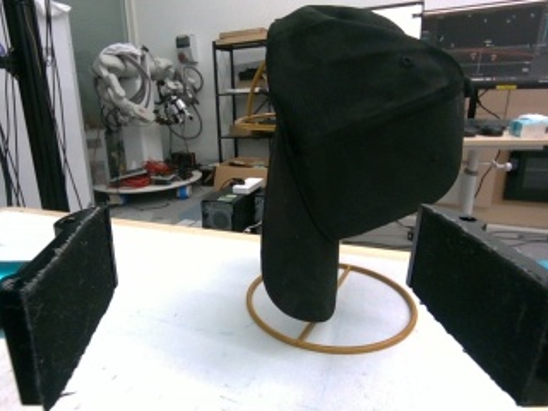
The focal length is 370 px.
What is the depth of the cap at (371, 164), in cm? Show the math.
Real size ≈ 13.3 cm
Endpoints: (270, 162), (460, 167)
Apparent size = √((460 - 270)² + (167 - 162)²) = 190 px
Depth = focal length · real size / apparent size = 370 · 13.3 / 190 = 25.9 cm
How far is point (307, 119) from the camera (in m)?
0.242
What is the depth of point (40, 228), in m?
0.618
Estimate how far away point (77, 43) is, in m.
2.884
